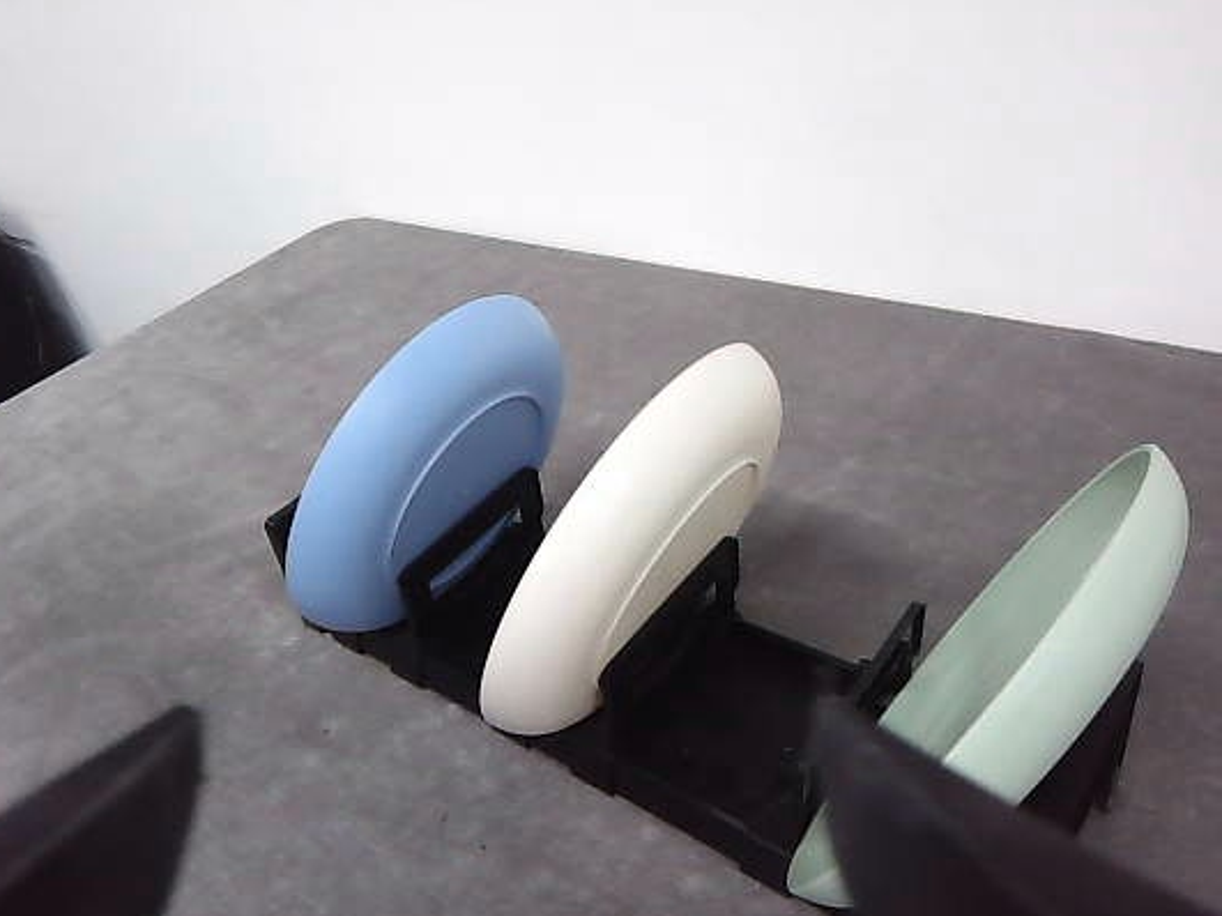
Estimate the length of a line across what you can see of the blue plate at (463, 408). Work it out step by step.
True span ≈ 18.5 cm
Opposite edges: (294, 600), (546, 322)
Span in pixels = √((546 - 294)² + (600 - 322)²) = 375 px
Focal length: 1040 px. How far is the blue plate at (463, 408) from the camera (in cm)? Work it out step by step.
Distance from the camera = focal length · true span / span in pixels = 1040 · 18.5 / 375 = 51.3 cm
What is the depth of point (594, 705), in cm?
45.2
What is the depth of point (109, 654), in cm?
62.5
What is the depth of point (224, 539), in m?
0.701
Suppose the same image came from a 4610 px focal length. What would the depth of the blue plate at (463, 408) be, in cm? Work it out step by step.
Distance from the camera = focal length · true span / span in pixels = 4610 · 18.5 / 375 = 227.4 cm
